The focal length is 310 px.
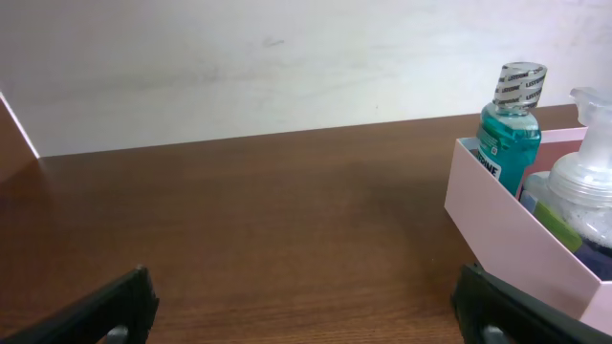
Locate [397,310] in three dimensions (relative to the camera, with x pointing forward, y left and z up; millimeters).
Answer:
(266, -78, -118)

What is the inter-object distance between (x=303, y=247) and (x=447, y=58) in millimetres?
441

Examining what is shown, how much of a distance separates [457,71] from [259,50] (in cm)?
36.1

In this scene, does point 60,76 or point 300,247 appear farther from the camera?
point 60,76

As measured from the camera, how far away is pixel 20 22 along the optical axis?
0.50 m

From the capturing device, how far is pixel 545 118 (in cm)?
56.3

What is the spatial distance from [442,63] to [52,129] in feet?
2.45

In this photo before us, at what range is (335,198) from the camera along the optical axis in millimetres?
413

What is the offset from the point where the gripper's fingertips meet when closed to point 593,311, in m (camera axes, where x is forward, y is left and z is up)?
(0.083, -0.167, -0.047)

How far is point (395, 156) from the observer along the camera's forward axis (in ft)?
1.61

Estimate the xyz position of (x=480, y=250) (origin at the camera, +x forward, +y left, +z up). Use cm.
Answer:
(29.6, -16.7, -7.5)

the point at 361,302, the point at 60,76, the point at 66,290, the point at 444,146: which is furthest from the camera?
the point at 60,76

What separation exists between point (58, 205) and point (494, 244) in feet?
1.85

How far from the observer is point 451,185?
35.3 centimetres

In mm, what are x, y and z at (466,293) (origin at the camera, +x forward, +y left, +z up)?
(88, -46, -35)

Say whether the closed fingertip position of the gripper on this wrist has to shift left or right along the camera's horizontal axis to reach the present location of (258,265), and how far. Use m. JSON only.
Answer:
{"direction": "left", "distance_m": 0.050}

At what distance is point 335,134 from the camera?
58.5cm

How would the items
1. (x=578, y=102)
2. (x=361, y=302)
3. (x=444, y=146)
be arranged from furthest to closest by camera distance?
1. (x=444, y=146)
2. (x=361, y=302)
3. (x=578, y=102)

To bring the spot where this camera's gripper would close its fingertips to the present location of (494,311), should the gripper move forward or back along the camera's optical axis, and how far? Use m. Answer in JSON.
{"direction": "back", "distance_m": 0.020}

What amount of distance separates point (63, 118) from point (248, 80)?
1.183 ft

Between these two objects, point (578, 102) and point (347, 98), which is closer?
point (578, 102)

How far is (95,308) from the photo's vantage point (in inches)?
2.72

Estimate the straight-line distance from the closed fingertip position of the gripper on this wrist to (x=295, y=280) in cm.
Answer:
21.9

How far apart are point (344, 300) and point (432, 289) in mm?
81

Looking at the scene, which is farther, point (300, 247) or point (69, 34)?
point (69, 34)

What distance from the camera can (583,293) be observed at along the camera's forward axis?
0.18 meters

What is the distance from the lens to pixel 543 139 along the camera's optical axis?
0.33m
